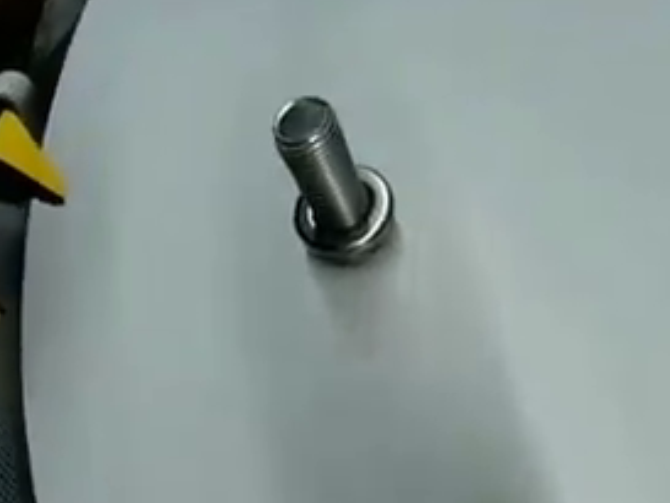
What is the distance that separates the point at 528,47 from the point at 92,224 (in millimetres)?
235

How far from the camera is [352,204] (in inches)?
6.83

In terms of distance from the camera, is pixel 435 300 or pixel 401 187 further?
pixel 401 187

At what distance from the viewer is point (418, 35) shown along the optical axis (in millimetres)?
252

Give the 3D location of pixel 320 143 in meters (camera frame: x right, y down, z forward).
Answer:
(-0.005, -0.030, 0.144)

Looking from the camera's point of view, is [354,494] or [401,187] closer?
[354,494]

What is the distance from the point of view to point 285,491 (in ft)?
0.545

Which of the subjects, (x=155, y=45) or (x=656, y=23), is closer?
(x=656, y=23)

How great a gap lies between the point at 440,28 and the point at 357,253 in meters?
0.143

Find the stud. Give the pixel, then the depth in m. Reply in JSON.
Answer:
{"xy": [330, 170], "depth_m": 0.155}

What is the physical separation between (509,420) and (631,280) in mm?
70

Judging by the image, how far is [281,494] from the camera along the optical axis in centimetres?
16.6

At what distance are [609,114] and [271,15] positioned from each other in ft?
0.669

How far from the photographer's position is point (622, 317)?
16.0 centimetres

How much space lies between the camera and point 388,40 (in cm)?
25.5

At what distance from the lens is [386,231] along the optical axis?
185 mm

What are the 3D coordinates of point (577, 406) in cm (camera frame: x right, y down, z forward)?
(7.9, 5.0, 15.1)

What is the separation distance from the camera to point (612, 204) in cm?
18.1
